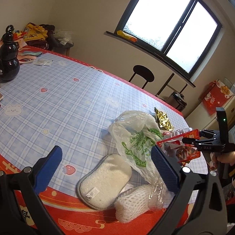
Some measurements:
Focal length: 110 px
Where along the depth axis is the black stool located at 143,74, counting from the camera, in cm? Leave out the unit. 109
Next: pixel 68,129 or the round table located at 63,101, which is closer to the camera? pixel 68,129
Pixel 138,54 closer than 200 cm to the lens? Yep
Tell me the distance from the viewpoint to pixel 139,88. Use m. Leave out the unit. 0.69
